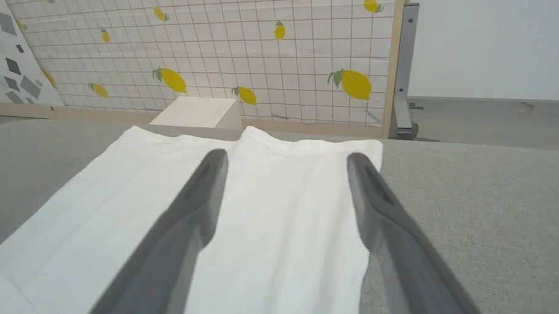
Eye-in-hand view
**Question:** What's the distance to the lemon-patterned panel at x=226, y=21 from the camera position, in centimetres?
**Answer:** 82 cm

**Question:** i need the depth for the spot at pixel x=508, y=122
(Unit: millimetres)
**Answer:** 959 mm

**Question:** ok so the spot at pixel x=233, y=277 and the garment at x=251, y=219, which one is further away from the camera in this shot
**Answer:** The garment at x=251, y=219

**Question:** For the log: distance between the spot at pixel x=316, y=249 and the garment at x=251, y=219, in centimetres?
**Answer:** 7 cm

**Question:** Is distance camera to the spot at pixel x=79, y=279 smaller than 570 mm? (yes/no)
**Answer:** Yes

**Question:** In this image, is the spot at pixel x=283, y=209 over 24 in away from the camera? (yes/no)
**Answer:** No

